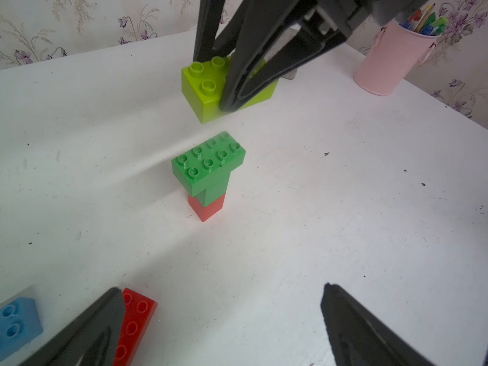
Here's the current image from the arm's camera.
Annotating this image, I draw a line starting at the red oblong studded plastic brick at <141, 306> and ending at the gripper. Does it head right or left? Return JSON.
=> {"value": "right"}
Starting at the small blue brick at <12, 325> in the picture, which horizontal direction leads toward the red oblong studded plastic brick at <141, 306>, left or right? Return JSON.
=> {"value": "right"}
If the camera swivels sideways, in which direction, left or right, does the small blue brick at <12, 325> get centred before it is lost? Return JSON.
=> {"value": "left"}
